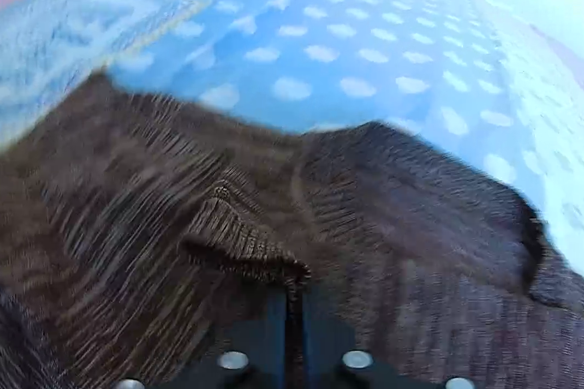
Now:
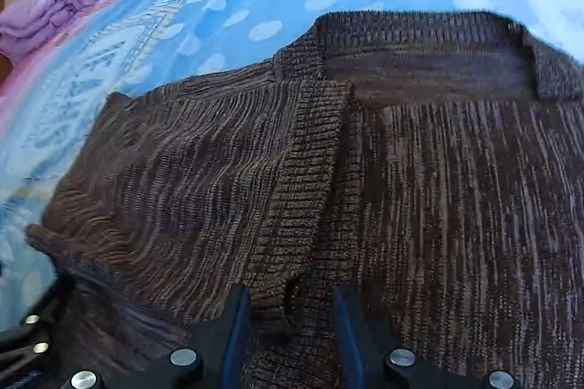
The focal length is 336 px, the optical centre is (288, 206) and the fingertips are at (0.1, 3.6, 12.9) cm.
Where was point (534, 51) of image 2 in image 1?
[545, 253]
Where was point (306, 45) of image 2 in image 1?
[344, 143]
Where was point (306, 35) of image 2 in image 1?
[349, 132]
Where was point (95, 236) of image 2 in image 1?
[23, 258]
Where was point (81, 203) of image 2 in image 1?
[17, 197]
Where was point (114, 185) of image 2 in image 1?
[63, 201]
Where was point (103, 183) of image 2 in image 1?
[51, 187]
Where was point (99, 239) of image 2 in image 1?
[26, 265]
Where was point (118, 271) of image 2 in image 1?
[40, 324]
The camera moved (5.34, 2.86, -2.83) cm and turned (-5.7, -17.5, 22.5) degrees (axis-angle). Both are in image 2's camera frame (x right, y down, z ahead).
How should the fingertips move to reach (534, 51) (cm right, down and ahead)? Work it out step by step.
Match in image 1: (545, 253)
Lens distortion: too large to triangulate
Depth ≈ 12.9 cm
Right of the camera ≈ 13.2 cm
Down from the camera ≈ -8.4 cm
From the fingertips = (right, down, depth) - fingertips = (13.2, -8.4, 12.9) - (0.1, 3.6, 12.9) = (13.1, -12.0, 0.0) cm
Would closing now pinch that exact spot? no
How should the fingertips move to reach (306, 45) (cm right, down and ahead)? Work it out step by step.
Match in image 1: (344, 143)
Lens distortion: significant, but it mostly cancels in the depth
Without the rotation = (344, 143) rotated by (5.7, 17.5, -22.5) degrees = (419, 60)
Disparity in x = 419 - 306 = 113 px
Pixels from centre = 419 - 288 = 131 px
Depth = (focal length * move right - pixels from centre * move ahead) / disparity = (336 * 5.34 - 131 * (-2.83)) / 113 = (1794.24 - (-370.73)) / 113 = 2164.97 / 113 = 19.2 cm
Right of the camera ≈ 1.1 cm
Down from the camera ≈ -10.1 cm
From the fingertips = (right, down, depth) - fingertips = (1.1, -10.1, 19.2) - (0.1, 3.6, 12.9) = (1.0, -13.7, 6.3) cm
Would closing now pinch that exact spot? no
